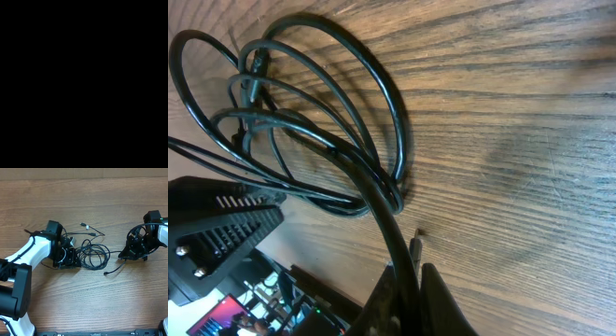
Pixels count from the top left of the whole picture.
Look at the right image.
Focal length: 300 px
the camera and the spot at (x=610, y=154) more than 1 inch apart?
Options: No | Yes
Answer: Yes
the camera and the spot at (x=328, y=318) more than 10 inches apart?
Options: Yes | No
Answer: Yes
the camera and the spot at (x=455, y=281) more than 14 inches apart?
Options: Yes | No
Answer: No
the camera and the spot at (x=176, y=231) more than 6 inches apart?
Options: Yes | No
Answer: Yes
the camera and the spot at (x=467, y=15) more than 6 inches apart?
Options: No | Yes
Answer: No
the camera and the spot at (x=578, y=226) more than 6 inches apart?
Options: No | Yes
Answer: No
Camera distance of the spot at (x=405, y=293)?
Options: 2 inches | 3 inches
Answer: 3 inches
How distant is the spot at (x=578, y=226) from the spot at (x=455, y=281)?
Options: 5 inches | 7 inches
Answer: 5 inches
